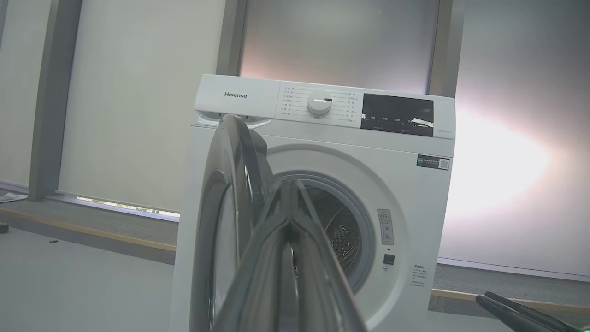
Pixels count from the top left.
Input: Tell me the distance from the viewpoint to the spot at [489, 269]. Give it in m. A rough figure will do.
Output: 1.3
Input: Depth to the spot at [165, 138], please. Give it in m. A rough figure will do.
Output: 1.4
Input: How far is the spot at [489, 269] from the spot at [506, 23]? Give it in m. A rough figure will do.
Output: 1.4
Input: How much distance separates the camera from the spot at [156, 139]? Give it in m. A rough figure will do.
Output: 1.4
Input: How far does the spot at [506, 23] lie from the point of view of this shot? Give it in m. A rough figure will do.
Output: 1.2
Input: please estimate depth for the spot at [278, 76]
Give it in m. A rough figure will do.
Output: 1.3
